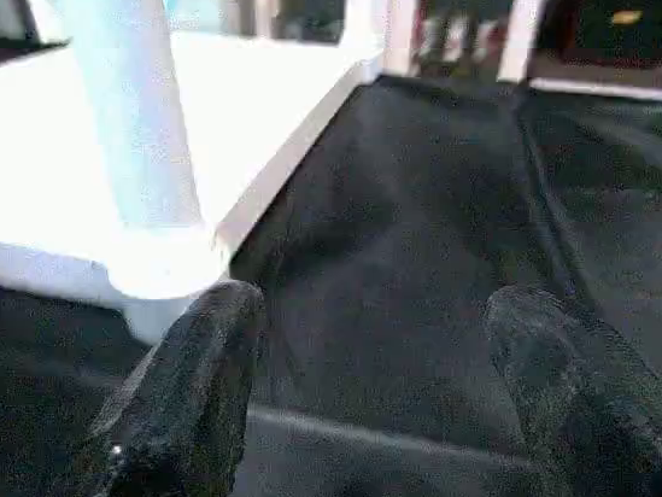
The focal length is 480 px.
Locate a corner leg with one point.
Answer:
(127,115)

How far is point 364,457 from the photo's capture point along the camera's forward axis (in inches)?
7.80

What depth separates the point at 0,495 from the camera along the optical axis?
0.603ft

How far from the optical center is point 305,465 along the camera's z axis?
0.640 ft

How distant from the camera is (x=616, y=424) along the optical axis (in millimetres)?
65
